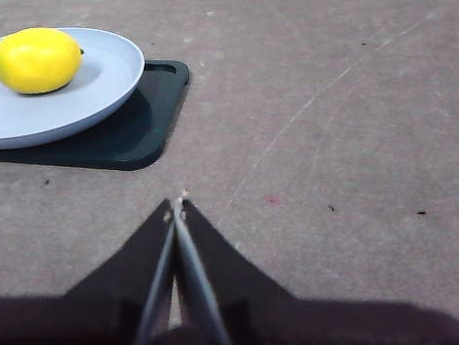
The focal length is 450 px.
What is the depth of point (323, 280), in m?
0.243
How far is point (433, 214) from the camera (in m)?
0.274
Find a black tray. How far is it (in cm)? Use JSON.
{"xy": [129, 140], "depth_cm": 35.0}
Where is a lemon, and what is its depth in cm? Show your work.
Position in the image: (37, 59)
Edges: (34, 28), (34, 93)
Size in the image = 93 - 28 = 65 px
Physical size ≈ 5.6 cm
Depth = focal length × physical size / size in the image = 450 × 5.6 / 65 = 38.8 cm
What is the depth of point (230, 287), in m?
0.082
